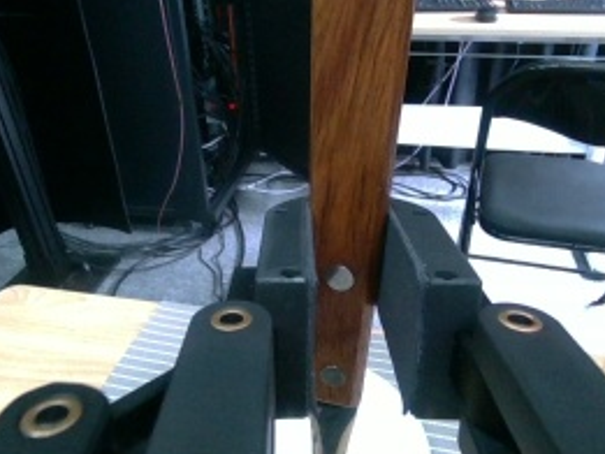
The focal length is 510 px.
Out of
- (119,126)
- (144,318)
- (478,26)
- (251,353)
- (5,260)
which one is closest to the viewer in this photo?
(251,353)

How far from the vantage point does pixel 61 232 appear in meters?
1.609

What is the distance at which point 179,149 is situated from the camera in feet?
5.110

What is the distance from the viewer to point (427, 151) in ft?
7.289

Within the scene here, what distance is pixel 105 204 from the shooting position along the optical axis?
1.617m

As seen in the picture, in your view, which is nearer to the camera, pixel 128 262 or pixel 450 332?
pixel 450 332

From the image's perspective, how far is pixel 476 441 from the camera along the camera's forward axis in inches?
2.81

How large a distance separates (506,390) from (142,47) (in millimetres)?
1491

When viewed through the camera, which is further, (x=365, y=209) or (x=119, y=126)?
(x=119, y=126)

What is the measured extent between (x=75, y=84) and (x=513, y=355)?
5.113ft

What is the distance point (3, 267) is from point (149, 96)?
2.496 ft

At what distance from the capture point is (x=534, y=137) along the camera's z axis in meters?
1.587

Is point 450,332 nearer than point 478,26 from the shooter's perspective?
Yes

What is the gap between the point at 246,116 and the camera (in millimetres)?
2169

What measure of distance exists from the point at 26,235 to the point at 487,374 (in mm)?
1612

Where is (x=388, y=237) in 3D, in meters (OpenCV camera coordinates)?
(0.015, 0.002, 0.091)

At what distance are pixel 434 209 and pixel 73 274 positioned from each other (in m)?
1.330

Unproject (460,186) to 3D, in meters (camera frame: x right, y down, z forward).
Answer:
(0.655, -0.170, 2.105)

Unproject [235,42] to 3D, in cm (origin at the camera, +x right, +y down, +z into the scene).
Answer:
(-27.1, -74.1, 200.9)

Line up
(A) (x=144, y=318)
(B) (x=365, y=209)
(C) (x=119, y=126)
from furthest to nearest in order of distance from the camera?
1. (C) (x=119, y=126)
2. (A) (x=144, y=318)
3. (B) (x=365, y=209)

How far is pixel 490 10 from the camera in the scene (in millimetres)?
1359

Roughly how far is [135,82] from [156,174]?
30.6 centimetres

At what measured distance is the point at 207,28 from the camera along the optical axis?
6.332ft
